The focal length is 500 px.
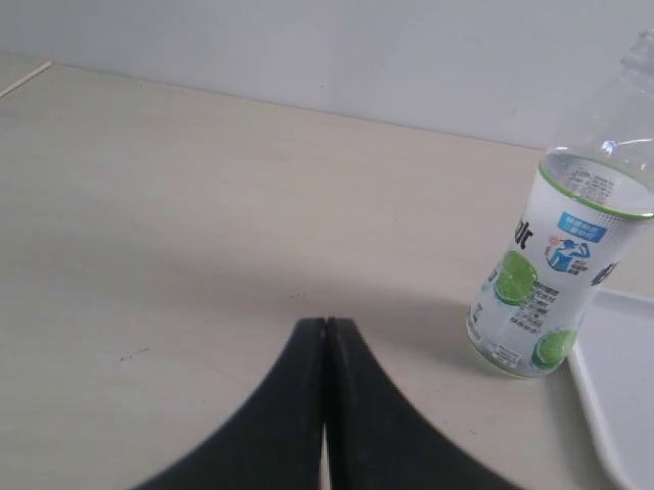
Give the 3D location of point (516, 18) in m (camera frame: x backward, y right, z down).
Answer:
(-0.584, 0.220, -0.234)

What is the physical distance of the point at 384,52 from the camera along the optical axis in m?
0.621

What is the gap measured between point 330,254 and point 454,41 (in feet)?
1.098

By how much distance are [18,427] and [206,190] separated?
258 mm

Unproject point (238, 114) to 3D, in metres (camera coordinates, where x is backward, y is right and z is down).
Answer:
(-0.629, -0.108, -0.135)

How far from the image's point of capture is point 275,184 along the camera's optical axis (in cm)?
51.0

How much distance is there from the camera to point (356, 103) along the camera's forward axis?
665mm

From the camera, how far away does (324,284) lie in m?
0.401

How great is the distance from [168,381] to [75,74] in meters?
0.500

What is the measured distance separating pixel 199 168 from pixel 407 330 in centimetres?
27.1

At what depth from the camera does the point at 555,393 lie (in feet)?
1.139

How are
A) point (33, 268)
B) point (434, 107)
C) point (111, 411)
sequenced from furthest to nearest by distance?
point (434, 107), point (33, 268), point (111, 411)

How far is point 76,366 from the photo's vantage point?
310mm

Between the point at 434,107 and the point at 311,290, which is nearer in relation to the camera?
the point at 311,290

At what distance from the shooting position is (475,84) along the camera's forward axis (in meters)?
0.637

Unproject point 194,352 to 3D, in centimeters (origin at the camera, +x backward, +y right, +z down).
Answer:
(-33.0, -8.5, 8.5)

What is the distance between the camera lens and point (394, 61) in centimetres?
62.6

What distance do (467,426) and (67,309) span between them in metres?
0.273

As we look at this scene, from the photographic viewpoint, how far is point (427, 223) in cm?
49.6

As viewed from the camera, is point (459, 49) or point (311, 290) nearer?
point (311, 290)

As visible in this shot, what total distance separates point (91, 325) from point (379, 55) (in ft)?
1.492

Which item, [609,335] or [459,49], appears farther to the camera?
[459,49]

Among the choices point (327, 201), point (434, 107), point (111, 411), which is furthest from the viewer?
point (434, 107)
